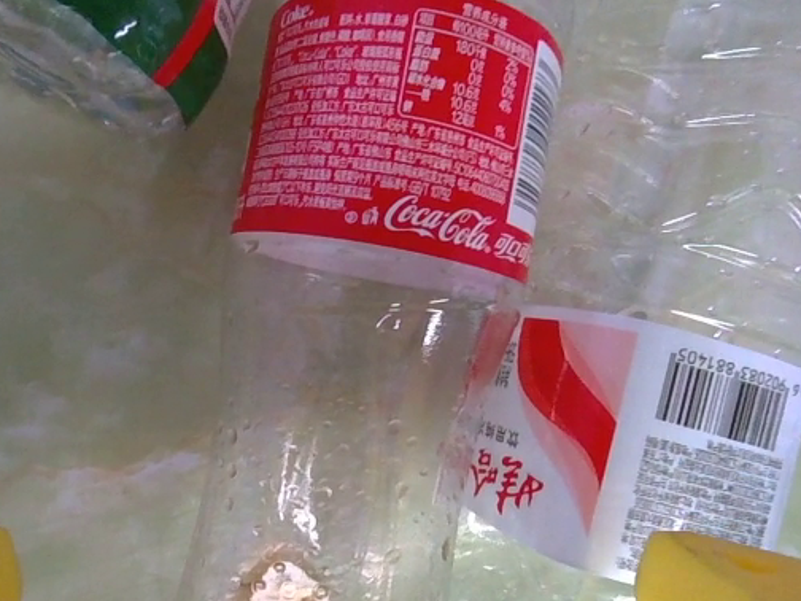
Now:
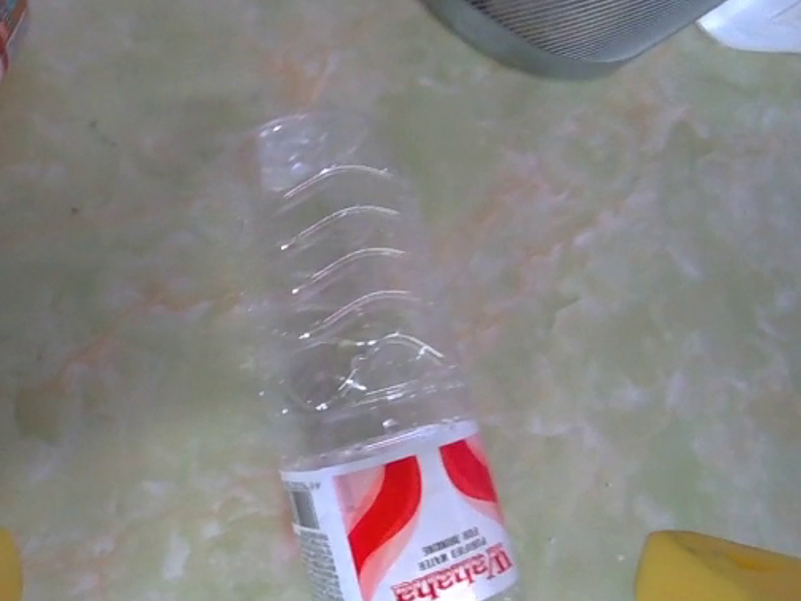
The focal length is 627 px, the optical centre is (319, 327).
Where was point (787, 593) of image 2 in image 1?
on the gripper
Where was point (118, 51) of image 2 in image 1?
out of view
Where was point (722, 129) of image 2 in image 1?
out of view
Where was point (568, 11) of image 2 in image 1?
out of view
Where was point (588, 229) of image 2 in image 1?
out of view
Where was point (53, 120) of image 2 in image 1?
out of view
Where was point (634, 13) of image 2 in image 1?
out of view
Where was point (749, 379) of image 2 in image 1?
out of view
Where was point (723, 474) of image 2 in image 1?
out of view
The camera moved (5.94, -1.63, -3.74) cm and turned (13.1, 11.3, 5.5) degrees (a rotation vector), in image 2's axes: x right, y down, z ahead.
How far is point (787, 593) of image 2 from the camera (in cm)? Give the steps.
Same point in image 1: it moves with the camera, so can't triangulate
Estimated depth ≈ 6.7 cm
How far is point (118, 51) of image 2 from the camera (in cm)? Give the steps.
Same point in image 1: out of view, so can't triangulate
Estimated depth ≈ 23.8 cm
